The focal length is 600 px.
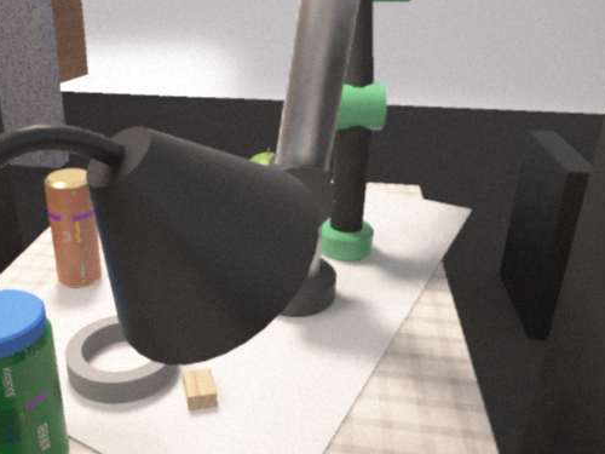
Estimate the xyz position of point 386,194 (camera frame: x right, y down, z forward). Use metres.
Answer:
(0.135, -0.054, 1.001)

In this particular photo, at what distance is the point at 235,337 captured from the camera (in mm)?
303

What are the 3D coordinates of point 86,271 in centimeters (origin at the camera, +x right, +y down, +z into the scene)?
(-25.2, 5.3, 68.7)

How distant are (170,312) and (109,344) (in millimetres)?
337

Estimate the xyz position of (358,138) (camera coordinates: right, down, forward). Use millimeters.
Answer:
(67, -106, 731)

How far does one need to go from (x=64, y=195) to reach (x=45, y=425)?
28.7 cm

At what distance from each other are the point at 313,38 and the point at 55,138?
1.141ft

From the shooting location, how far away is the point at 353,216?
2.547ft

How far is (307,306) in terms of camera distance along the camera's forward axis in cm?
66.2

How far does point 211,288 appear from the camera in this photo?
0.969 feet

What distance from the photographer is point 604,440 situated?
0.937 meters

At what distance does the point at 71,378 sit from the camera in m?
0.536

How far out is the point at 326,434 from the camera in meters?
0.519

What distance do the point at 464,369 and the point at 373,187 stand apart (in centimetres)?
47.0

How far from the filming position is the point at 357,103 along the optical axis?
0.707 metres

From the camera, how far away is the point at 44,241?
79.8cm
